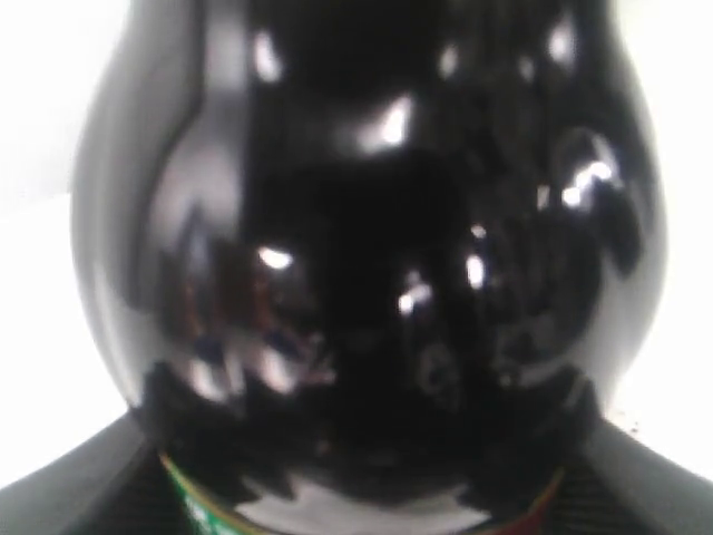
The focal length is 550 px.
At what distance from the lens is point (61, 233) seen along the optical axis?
345 mm

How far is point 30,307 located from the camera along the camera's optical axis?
0.293m

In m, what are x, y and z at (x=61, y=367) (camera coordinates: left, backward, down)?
(0.138, -0.261, 0.059)

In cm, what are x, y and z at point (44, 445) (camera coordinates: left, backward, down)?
(12.6, -22.5, 8.2)

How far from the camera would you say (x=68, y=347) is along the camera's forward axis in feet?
0.891

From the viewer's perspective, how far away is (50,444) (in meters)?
0.225

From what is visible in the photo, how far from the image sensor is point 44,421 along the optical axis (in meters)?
0.236

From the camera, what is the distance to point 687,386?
0.792 feet

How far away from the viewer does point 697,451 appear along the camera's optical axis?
0.215 meters

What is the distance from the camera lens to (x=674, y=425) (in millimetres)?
226

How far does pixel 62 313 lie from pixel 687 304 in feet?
1.064

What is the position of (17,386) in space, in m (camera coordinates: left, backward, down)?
(0.154, -0.252, 0.065)

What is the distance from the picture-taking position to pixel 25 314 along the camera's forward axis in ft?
0.946
